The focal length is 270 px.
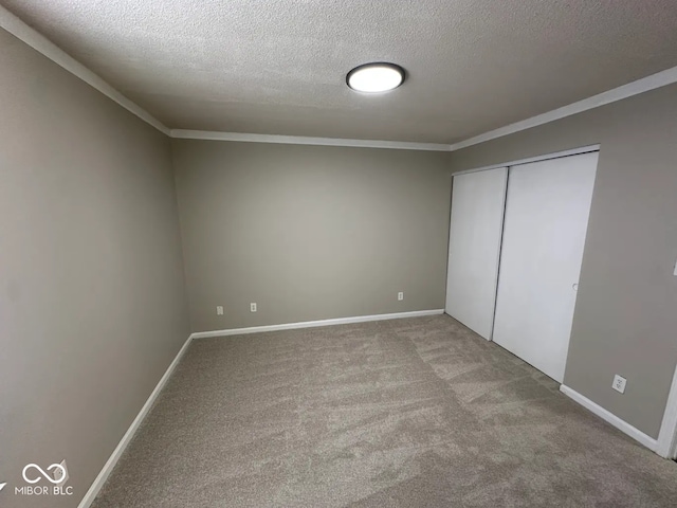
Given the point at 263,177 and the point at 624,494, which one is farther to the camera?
the point at 263,177

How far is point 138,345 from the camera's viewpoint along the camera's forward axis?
2.04 metres

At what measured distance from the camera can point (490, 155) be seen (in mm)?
3029

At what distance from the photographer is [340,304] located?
12.0ft

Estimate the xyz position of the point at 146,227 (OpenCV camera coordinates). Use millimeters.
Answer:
(-1609, -226, 2266)

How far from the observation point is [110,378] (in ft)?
5.56

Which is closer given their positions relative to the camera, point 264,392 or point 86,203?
point 86,203

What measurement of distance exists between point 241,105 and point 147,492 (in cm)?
261

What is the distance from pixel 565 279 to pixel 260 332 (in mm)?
3259

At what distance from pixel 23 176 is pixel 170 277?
67.9 inches

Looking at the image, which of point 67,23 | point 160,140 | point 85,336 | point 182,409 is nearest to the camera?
point 67,23

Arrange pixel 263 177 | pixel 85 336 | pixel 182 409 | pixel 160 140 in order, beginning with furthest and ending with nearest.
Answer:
pixel 263 177, pixel 160 140, pixel 182 409, pixel 85 336

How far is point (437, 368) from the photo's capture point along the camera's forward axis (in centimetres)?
267

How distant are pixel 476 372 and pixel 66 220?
328cm

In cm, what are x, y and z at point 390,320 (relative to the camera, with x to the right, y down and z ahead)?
(74, 93, 382)

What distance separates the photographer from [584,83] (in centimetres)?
174

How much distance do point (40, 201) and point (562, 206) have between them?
349cm

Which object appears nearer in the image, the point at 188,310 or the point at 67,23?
the point at 67,23

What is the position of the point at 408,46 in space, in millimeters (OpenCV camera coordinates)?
(346, -1023, 1330)

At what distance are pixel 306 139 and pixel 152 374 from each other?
279cm

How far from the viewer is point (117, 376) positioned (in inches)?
69.8

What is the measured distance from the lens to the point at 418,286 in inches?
153

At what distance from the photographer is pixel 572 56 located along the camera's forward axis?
55.9 inches
